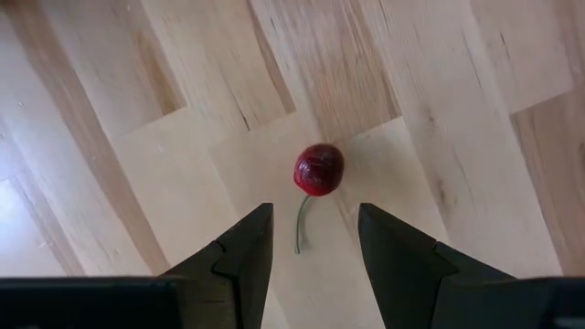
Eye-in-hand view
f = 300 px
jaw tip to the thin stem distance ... 3.7 cm
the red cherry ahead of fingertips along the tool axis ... 1.9 cm
